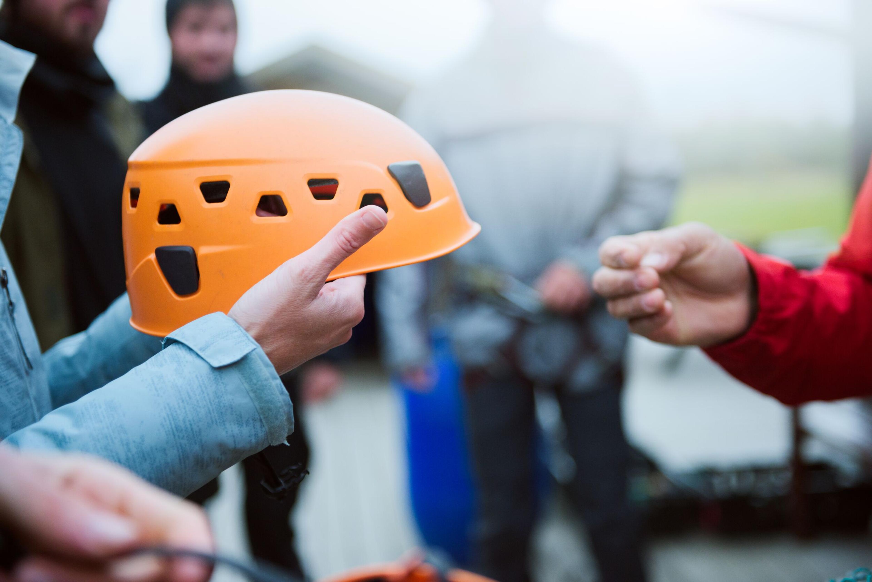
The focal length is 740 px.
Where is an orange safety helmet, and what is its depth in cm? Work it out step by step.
Position in the image: (275, 200)
Edges: (125, 231), (442, 163)
Apparent span = √((442 − 125)² + (231 − 163)²) = 324 px
Actual span ≈ 25.0 cm
Distance = focal length × actual span / apparent span = 740 × 25.0 / 324 = 57.1 cm
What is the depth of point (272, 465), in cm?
55.9
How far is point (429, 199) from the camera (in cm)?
60.4
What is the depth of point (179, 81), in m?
0.78
